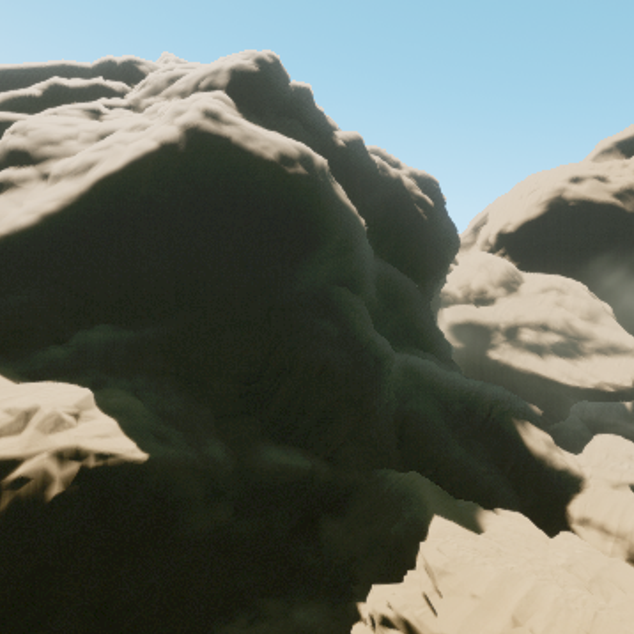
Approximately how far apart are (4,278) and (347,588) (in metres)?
18.9

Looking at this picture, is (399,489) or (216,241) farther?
(216,241)

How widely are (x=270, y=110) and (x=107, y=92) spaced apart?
43.8 feet

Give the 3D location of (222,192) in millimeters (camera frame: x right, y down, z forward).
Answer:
(-5121, -6985, 30981)

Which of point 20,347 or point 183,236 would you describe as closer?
point 20,347

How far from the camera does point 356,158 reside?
170 feet

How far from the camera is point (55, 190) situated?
93.6 ft

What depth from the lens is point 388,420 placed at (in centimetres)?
3194

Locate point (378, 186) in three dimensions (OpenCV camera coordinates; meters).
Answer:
(6.05, -12.85, 53.79)

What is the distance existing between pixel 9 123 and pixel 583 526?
44.0m

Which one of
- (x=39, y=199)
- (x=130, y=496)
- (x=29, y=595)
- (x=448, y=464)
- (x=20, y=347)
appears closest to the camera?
(x=29, y=595)

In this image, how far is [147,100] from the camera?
42.2 m

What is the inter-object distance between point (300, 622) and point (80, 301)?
16.7 m

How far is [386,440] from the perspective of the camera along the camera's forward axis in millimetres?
31234

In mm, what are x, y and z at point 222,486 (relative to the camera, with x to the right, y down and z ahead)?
(-3454, 6183, 22664)

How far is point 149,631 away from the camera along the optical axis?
62.4 feet

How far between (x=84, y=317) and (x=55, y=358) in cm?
433

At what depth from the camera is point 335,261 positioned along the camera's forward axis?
3637cm

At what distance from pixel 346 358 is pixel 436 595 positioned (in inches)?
579

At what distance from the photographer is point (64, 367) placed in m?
23.2

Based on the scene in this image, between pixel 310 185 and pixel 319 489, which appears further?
pixel 310 185

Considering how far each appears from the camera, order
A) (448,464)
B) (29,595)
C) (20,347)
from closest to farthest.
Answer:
1. (29,595)
2. (20,347)
3. (448,464)

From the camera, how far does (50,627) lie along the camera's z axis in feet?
54.4
